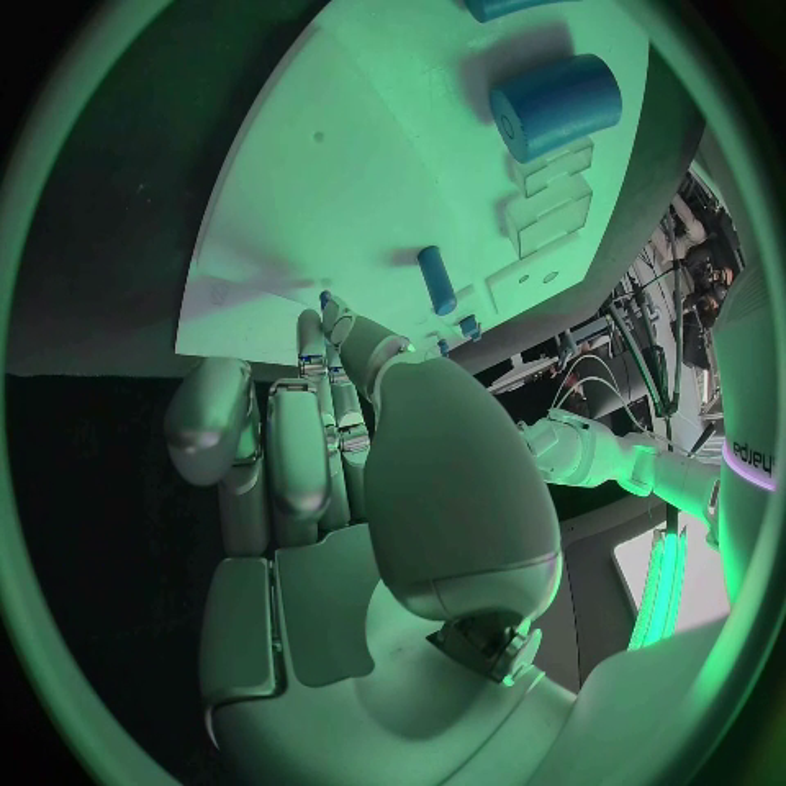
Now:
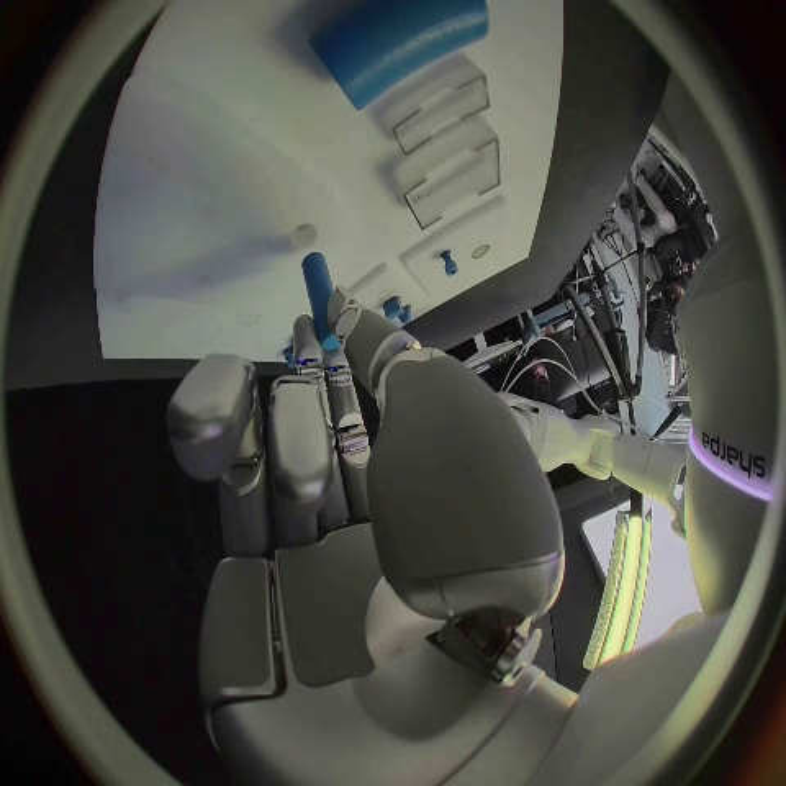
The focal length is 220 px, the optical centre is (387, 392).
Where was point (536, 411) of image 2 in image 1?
[586, 428]
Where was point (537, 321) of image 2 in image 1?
[575, 338]
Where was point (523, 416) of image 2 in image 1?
[575, 432]
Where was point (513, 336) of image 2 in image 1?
[549, 353]
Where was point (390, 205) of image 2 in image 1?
[494, 235]
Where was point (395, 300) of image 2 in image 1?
[472, 318]
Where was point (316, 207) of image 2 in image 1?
[439, 229]
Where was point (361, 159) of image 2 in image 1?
[486, 194]
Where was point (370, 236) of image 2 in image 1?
[471, 260]
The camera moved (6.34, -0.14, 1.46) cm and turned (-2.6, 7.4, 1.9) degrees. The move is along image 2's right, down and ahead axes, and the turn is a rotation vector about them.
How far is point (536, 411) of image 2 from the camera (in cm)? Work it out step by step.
In image 1: (586, 428)
Lens distortion: too large to triangulate
Depth ~ 34.1 cm
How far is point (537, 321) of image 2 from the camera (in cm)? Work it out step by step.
In image 1: (575, 338)
Lens distortion: too large to triangulate
Depth ~ 114.3 cm
